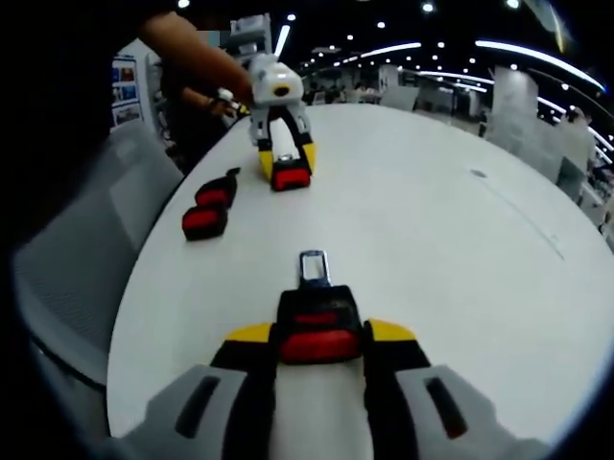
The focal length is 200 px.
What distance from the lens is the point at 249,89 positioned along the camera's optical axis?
259mm

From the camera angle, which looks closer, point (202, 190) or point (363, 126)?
point (202, 190)

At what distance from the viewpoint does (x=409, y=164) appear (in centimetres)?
34.9

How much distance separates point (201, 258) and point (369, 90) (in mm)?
6167

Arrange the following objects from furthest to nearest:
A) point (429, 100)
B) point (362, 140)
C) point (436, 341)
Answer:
point (429, 100) → point (362, 140) → point (436, 341)

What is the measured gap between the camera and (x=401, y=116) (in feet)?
3.053

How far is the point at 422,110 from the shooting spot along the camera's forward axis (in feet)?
14.415

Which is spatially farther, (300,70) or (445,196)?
(300,70)

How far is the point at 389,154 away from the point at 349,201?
0.227 meters

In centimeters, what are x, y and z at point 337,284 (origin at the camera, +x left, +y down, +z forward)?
(-1.8, 4.0, 15.8)

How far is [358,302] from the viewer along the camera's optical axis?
14.4cm

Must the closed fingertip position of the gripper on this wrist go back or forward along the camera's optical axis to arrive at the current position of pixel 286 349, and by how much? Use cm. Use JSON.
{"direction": "back", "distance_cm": 2.9}

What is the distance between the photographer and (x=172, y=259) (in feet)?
0.621

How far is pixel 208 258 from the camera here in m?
0.189

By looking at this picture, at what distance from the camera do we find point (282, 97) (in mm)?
251

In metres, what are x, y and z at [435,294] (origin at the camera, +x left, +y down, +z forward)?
(-0.098, 0.049, 0.140)

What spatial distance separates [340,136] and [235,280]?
0.495 m

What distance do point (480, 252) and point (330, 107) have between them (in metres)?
1.390

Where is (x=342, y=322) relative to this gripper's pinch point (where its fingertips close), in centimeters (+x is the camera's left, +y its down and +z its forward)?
(-1.1, -1.3, -2.2)

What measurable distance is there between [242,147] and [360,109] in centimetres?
94.1

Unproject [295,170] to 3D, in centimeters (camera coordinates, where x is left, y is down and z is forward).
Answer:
(2.6, -8.8, 26.6)

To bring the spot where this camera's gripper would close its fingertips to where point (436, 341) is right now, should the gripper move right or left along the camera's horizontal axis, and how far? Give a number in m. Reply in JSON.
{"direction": "right", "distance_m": 0.082}

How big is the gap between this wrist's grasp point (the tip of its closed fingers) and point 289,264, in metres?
0.069

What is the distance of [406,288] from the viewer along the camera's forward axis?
14.8 centimetres

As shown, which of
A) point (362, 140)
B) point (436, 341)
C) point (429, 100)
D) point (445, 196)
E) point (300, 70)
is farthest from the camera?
point (300, 70)

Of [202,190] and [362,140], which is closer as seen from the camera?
[202,190]

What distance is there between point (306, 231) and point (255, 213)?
0.077m
